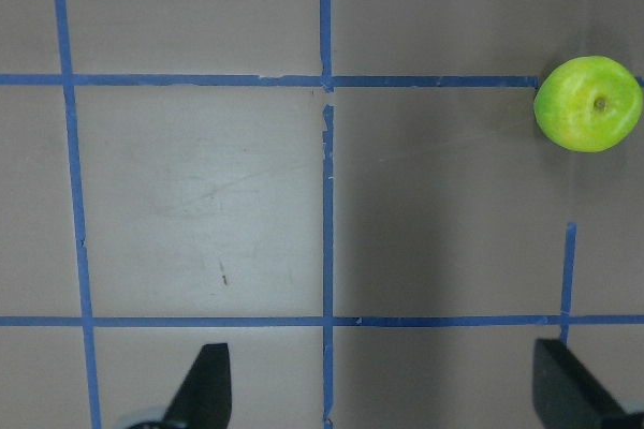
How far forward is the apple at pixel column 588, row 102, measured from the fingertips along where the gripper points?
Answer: 25.5 centimetres.
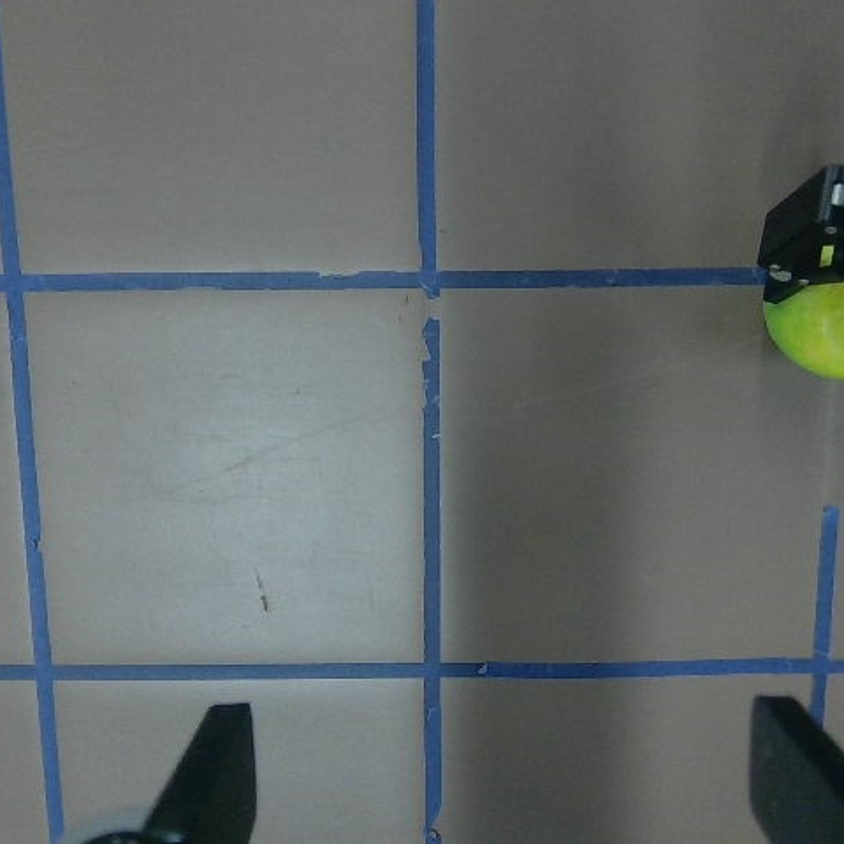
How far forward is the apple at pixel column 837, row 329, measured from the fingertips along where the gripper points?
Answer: 25.5 centimetres.
